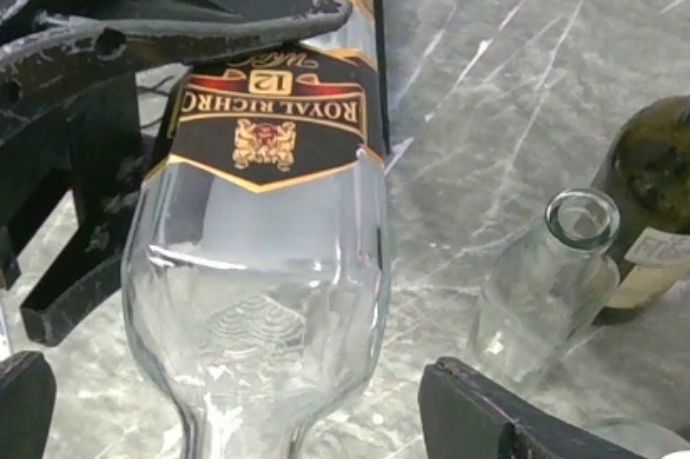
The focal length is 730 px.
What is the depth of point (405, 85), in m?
0.633
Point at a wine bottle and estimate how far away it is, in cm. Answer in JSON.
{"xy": [680, 174], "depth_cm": 35.3}
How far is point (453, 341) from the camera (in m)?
0.551
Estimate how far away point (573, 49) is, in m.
0.613
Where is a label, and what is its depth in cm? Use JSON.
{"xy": [273, 122], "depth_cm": 20.0}
